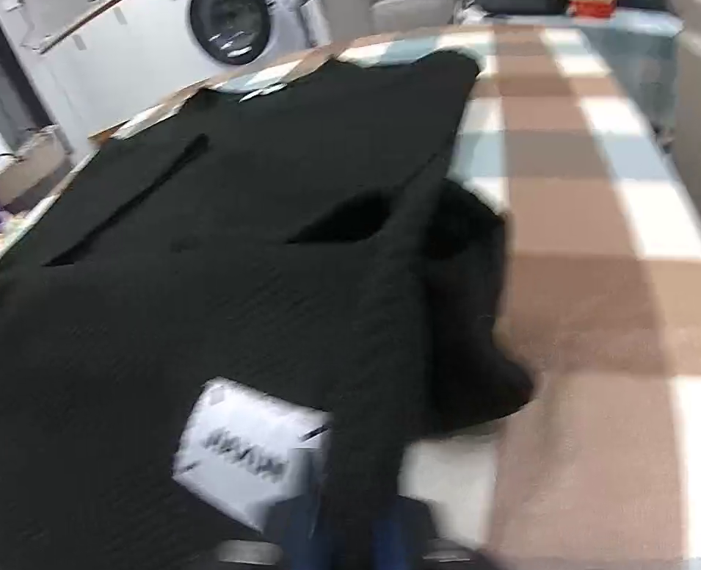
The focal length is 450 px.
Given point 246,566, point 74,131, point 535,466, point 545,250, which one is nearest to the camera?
point 246,566

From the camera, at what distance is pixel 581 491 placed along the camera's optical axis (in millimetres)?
121

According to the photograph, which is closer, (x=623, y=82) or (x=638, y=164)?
(x=638, y=164)

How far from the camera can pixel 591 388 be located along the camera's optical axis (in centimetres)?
14.7

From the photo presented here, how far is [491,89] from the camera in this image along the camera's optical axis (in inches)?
14.63

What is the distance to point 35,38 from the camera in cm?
232.4

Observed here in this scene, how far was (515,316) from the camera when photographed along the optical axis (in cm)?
18.1

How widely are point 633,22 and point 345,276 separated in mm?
1246

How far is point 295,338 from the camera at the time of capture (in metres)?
0.177

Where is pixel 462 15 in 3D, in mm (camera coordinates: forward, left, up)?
(1100, -319, 789)

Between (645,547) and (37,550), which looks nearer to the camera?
(645,547)

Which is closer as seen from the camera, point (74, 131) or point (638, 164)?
point (638, 164)

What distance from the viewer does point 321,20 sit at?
178.0 cm

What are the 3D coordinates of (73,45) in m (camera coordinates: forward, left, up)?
(2.351, 1.857, 1.749)

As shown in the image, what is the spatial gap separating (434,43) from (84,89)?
121.73 inches

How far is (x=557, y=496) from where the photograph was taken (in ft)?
0.403

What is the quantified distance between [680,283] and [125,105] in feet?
10.762

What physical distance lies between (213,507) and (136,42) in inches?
117.13

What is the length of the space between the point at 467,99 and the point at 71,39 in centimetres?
322.3

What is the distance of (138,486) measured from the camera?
0.492 ft

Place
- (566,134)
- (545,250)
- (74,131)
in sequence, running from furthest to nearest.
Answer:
(74,131) > (566,134) > (545,250)

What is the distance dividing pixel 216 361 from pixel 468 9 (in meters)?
1.328

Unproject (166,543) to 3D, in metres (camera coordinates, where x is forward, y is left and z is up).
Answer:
(0.132, 0.066, -0.090)
